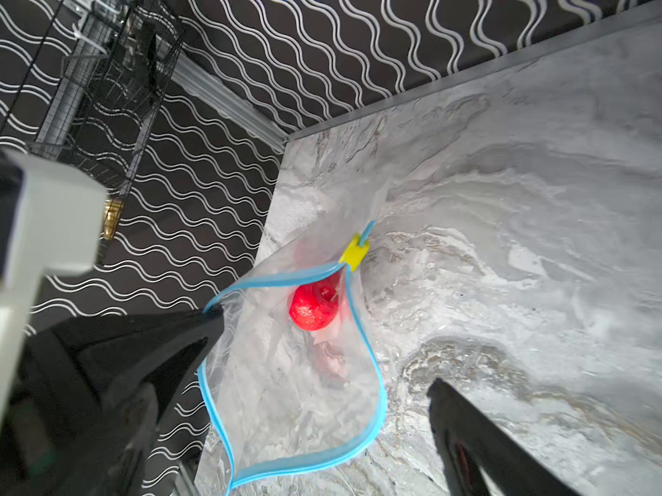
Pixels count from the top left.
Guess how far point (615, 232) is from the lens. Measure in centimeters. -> Roughly 26.7cm.
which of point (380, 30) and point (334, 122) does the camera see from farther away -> Point (334, 122).
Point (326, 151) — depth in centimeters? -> Roughly 54.1cm.
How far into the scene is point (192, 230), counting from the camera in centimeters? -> Roughly 55.8cm.
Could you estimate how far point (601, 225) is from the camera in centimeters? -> Roughly 27.3cm.
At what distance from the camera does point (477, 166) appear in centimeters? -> Roughly 35.3cm.
